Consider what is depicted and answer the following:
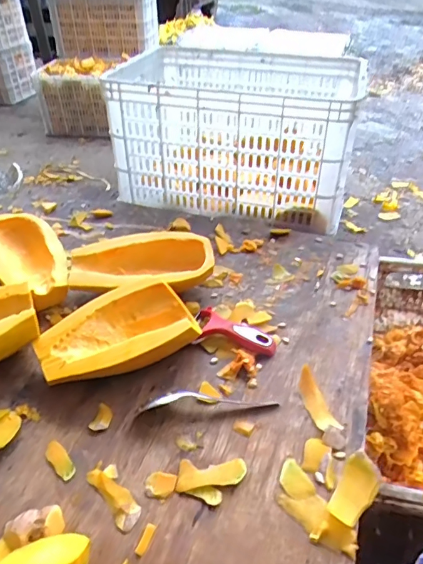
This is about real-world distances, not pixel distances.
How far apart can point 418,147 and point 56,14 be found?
1.950 metres

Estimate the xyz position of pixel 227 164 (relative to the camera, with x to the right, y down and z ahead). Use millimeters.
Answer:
(33, -243, 934)

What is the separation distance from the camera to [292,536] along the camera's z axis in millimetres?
420

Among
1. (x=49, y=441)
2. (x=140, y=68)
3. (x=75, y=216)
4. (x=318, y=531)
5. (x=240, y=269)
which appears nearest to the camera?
(x=318, y=531)

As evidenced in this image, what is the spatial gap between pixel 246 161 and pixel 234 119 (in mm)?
91

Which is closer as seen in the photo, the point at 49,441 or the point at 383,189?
the point at 49,441

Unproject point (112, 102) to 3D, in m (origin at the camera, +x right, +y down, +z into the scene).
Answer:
(-0.200, -0.363, 0.914)

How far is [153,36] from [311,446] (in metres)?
2.620

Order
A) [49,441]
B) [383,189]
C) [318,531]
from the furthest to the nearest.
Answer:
1. [383,189]
2. [49,441]
3. [318,531]

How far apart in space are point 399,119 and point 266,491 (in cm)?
255.7

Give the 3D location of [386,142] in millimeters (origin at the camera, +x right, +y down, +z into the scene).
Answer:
(852, -682, 2199)

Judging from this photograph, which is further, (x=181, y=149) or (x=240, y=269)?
(x=181, y=149)

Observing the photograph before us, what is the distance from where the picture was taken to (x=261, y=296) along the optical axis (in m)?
0.707

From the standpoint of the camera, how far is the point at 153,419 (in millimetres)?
519

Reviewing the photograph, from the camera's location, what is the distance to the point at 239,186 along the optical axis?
3.137ft

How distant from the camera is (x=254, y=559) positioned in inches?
15.97

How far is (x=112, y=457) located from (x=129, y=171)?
0.686 meters

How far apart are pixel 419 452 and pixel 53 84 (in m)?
2.217

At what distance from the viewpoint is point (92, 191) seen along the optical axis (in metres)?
1.827

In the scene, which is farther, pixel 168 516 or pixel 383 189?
pixel 383 189

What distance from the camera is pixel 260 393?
553mm

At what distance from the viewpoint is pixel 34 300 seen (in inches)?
25.05

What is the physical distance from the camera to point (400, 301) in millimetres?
996
